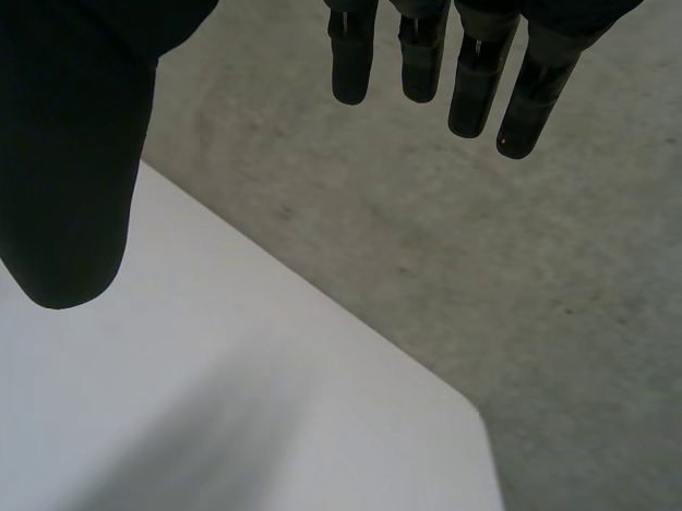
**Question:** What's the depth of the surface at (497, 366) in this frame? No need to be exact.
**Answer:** approx. 68cm

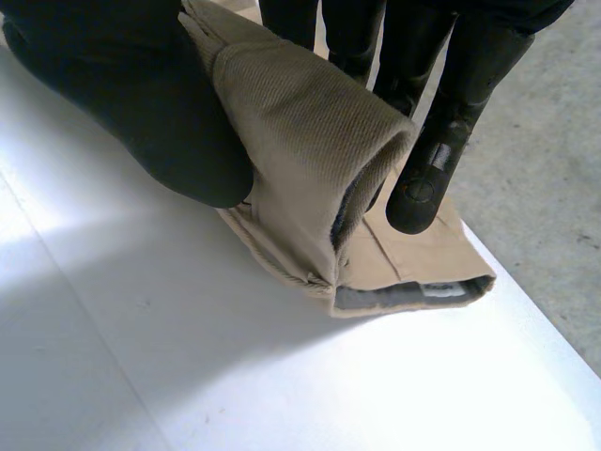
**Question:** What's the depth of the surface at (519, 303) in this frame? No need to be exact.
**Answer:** approx. 51cm

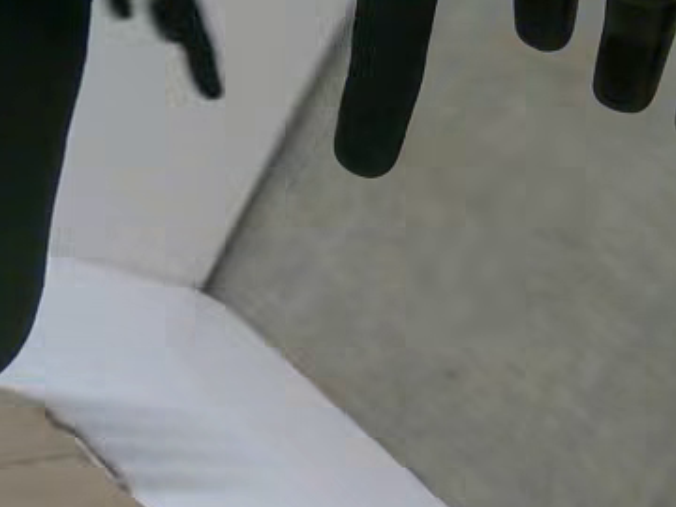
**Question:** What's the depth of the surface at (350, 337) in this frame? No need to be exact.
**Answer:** approx. 78cm

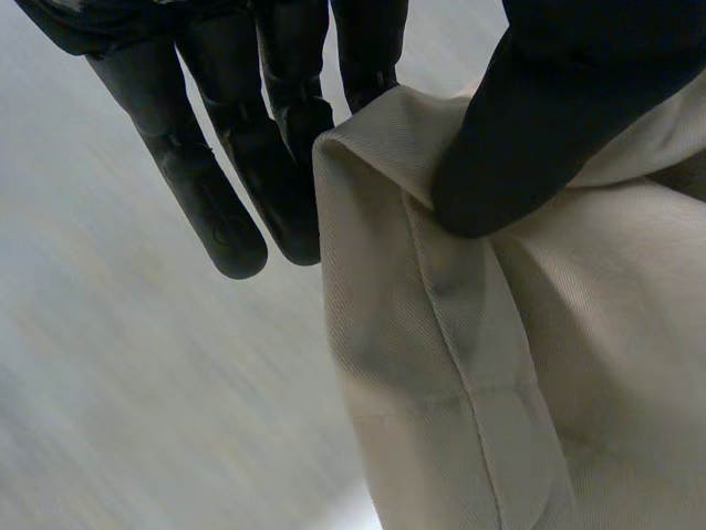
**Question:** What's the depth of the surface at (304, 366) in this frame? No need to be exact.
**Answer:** approx. 55cm

